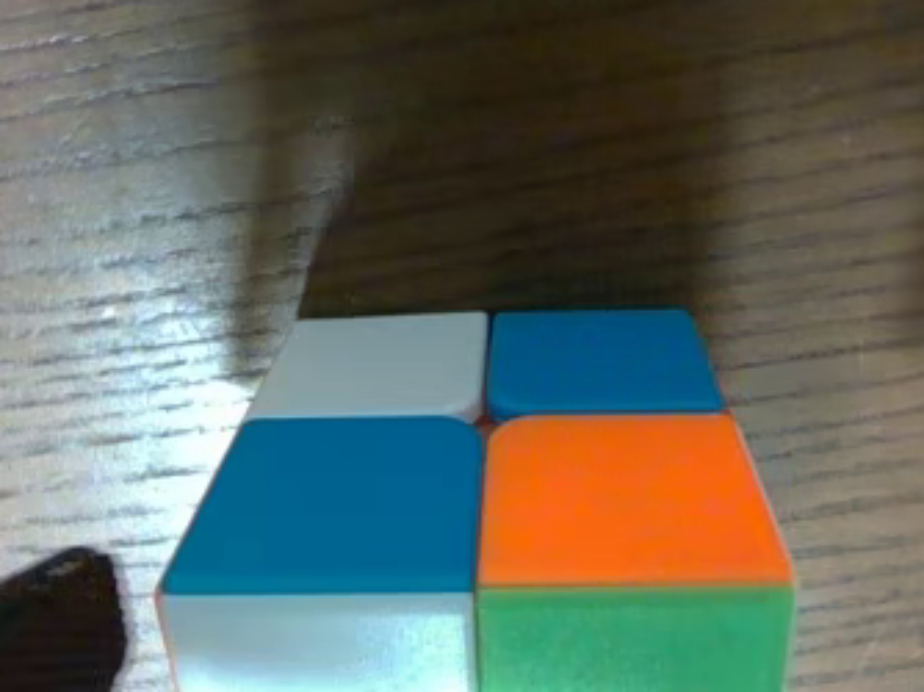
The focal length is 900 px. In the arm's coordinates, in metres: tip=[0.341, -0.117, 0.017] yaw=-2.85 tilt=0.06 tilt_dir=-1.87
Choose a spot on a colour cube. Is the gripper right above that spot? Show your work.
Colour cube: at (460, 610)
Going straight down, the gripper lands at: (516, 474)
Error right in the image ≈ -0.005 m
Error up in the image ≈ 0.020 m (measured in the arm's xy plane; from this camera angle, the point appears below the landing spot)
Image right, in the arm's axes = (cos(yaw), sin(yaw)) = (cos(-2.85), sin(-2.85)) = (-0.958, -0.287)
Image up, in the arm's axes = (-sin(yaw), cos(yaw)) = (0.287, -0.958)
Move = error right × image right + error up × image up = -0.005 × (-0.958, -0.287) + 0.020 × (0.287, -0.958) = (0.011, -0.018) m
New position = tip + move = (0.341, -0.117) + (0.011, -0.018) = (0.352, -0.135) m
Length of the move = √(0.011² + (-0.018)²) = 0.021 m
Lined up (within 0.02 m)? 0.021 ≥ 0.02, so no
